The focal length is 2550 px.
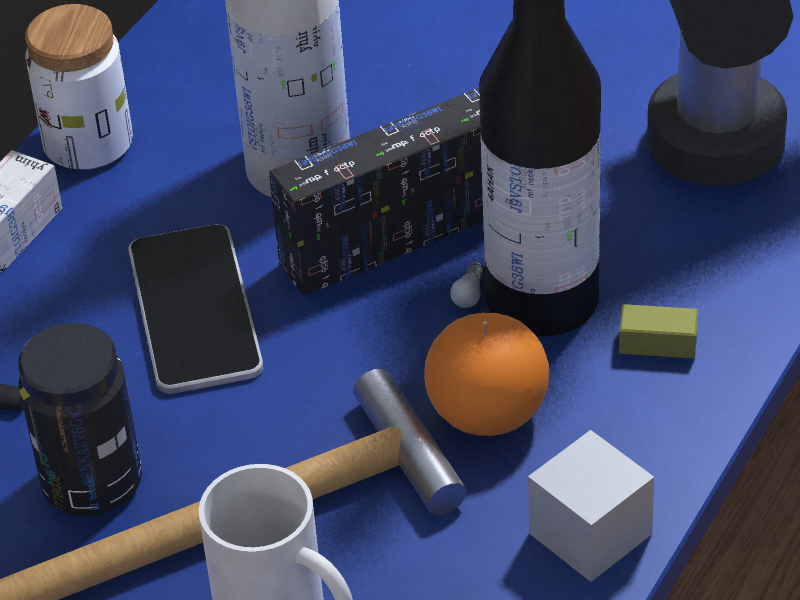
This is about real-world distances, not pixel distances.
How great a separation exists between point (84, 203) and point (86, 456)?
30.2cm

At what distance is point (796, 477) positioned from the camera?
250.0cm

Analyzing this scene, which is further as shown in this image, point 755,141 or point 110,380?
point 755,141

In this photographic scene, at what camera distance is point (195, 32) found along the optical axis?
1.938 metres

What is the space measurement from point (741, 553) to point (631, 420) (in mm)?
835

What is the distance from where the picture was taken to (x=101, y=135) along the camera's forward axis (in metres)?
1.808

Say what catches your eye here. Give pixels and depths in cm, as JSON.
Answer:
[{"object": "box", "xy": [379, 194], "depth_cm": 170.5}]

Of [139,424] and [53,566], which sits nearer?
[53,566]

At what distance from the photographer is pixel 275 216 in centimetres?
171.8

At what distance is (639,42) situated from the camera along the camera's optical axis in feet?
6.250

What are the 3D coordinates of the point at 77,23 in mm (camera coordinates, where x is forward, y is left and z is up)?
(1781, 225, 193)

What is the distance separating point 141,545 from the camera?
1554 millimetres

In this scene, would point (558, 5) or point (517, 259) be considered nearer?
point (558, 5)

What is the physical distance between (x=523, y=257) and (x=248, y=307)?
198 millimetres

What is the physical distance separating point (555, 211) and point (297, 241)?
0.185 metres

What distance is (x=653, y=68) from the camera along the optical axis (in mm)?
1883

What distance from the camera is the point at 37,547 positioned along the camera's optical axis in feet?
5.204

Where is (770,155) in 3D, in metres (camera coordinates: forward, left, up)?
(1.783, -0.259, 0.101)
